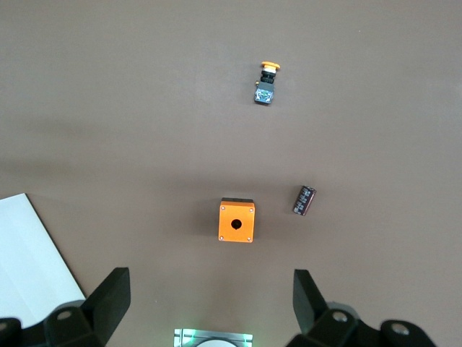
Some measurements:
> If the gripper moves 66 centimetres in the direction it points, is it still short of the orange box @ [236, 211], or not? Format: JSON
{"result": false}
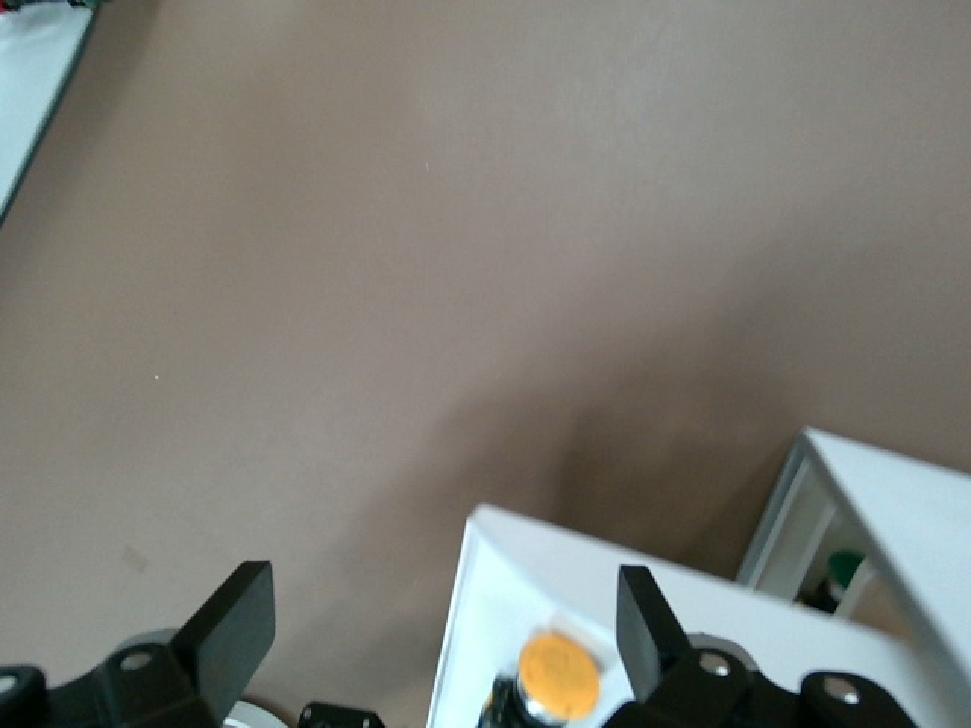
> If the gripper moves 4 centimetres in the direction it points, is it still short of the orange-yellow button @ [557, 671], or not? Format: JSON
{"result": true}
